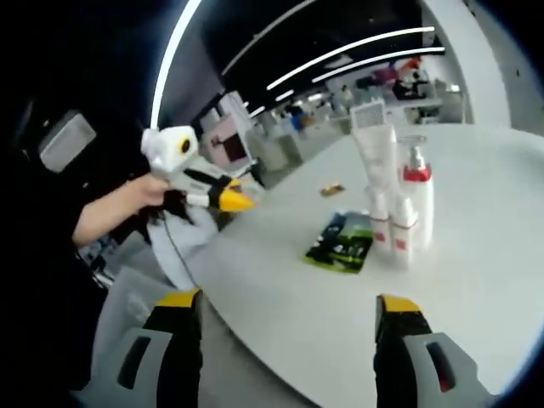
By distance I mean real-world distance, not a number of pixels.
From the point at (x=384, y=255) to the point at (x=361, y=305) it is 8.1 centimeters.
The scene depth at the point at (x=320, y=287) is 25.8 centimeters.
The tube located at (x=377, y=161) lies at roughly 20.6 centimeters from the camera.
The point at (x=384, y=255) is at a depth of 23.1 centimeters.
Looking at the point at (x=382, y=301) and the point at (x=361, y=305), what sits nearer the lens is the point at (x=382, y=301).
